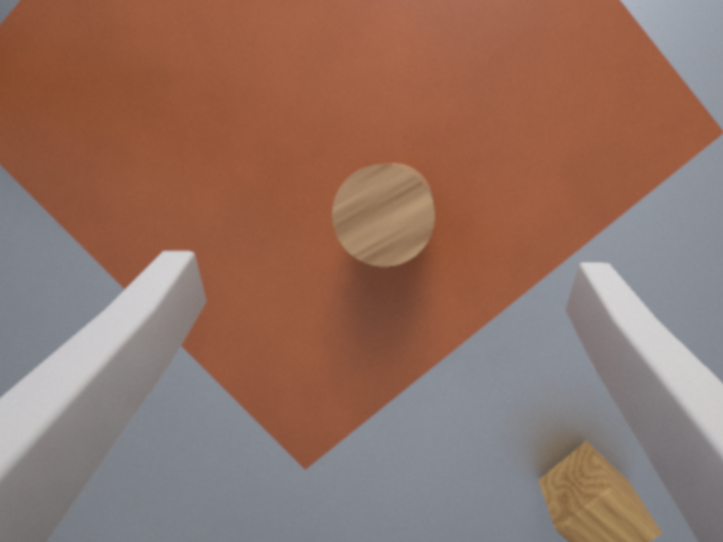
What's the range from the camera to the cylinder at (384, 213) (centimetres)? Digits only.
16.3
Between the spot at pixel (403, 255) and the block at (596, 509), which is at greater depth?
block at (596, 509)
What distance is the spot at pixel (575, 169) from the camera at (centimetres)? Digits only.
19.7
